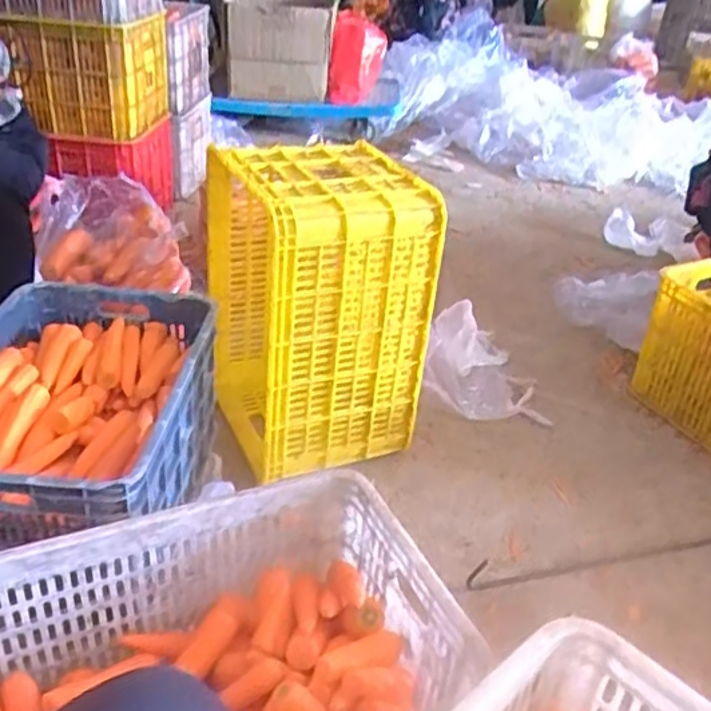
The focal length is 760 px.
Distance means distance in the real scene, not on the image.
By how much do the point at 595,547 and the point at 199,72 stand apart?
81.50 inches

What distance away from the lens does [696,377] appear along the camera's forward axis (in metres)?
1.633

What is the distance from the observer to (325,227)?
1159mm

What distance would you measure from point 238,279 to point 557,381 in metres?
0.775

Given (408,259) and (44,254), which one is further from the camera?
(44,254)

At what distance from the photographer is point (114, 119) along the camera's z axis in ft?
6.998

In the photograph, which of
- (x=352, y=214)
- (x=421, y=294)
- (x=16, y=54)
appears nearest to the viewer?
(x=352, y=214)

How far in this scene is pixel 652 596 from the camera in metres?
1.270

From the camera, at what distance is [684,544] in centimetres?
137.4

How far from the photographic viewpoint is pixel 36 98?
204.6 cm

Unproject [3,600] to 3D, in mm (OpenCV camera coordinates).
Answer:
(-394, 274, 850)

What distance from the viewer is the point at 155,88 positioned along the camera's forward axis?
2.351m

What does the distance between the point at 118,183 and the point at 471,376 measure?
90.1 cm

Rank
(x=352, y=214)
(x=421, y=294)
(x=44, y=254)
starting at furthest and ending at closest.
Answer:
(x=44, y=254) → (x=421, y=294) → (x=352, y=214)

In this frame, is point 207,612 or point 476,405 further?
point 476,405

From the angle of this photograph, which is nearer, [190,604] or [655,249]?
[190,604]

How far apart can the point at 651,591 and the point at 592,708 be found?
22.07 inches

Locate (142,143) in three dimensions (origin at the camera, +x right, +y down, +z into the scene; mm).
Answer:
(-605, -601, 2155)

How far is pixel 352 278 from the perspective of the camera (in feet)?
4.047

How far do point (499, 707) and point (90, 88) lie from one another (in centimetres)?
186.9

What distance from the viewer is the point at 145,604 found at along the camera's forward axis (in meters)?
0.946

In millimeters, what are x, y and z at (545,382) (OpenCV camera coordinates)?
(442, 64, 1764)

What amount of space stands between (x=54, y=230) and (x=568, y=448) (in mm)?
1181
